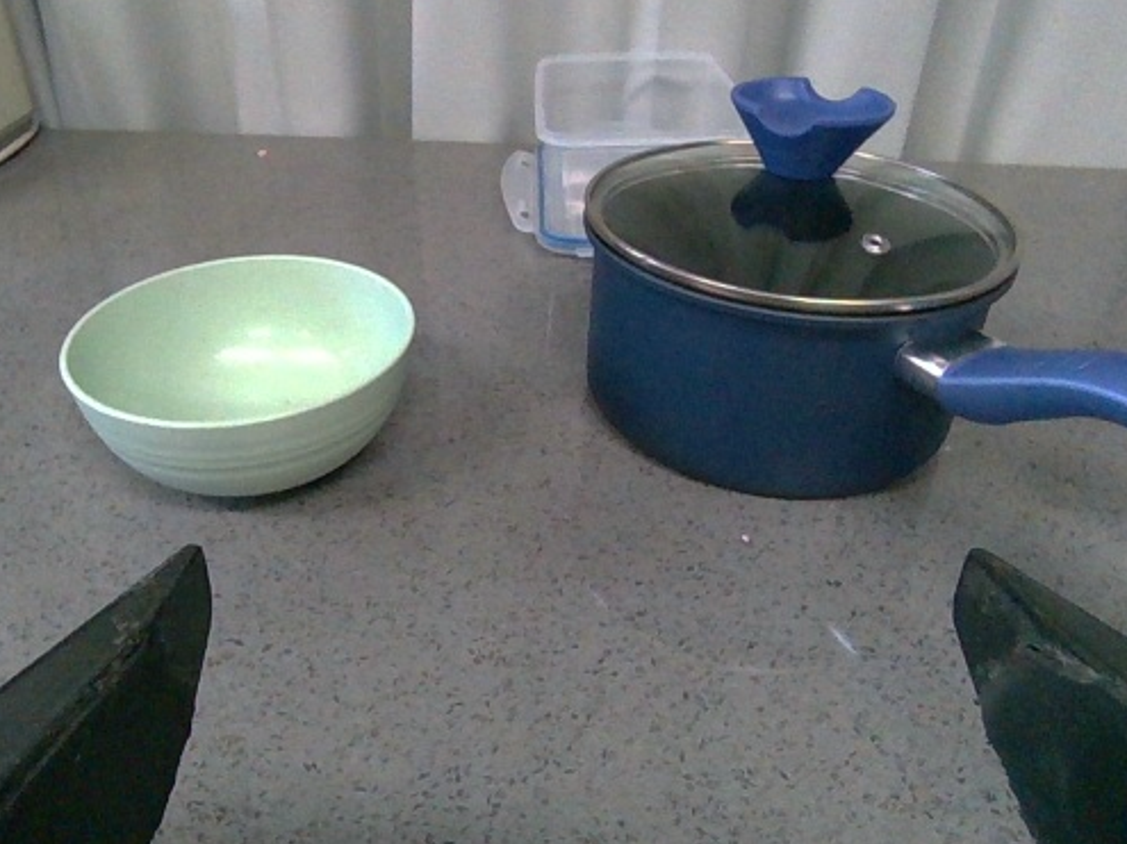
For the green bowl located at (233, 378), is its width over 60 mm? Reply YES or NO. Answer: YES
